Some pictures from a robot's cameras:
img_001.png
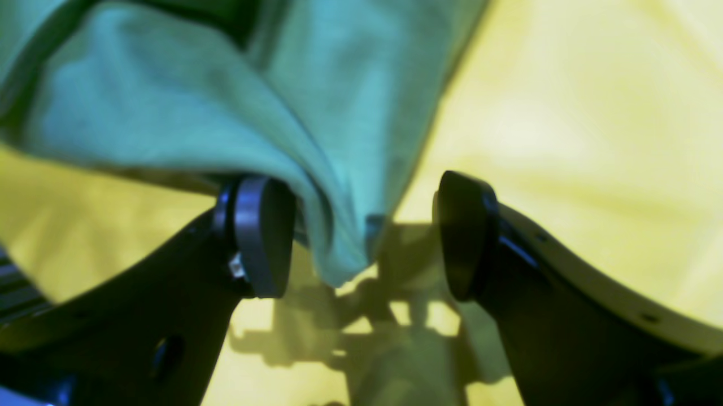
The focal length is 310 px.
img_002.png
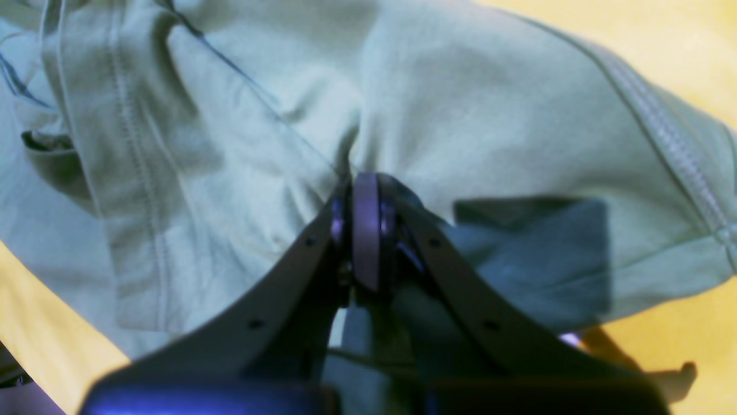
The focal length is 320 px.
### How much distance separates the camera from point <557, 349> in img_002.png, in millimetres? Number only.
54

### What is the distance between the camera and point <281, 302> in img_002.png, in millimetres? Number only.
64

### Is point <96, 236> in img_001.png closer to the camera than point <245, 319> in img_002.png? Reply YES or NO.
NO

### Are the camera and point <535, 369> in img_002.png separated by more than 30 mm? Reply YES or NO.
YES

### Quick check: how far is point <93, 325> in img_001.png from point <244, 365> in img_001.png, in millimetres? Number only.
141

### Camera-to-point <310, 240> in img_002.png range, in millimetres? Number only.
88

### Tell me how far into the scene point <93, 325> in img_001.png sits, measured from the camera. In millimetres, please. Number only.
47

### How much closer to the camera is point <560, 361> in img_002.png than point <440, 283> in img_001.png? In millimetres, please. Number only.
107

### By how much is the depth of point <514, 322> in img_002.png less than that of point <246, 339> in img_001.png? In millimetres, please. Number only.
105

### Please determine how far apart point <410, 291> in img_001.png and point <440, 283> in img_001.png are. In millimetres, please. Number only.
16

